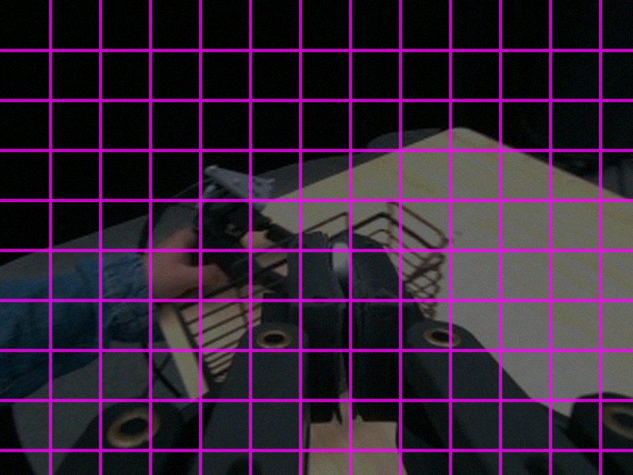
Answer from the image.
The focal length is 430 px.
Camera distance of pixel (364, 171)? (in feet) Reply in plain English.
The depth of pixel (364, 171) is 2.2 feet.
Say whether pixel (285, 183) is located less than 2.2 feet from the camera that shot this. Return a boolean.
False
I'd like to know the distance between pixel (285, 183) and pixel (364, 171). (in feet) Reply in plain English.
The 3D distance between pixel (285, 183) and pixel (364, 171) comes to 2.9 feet.
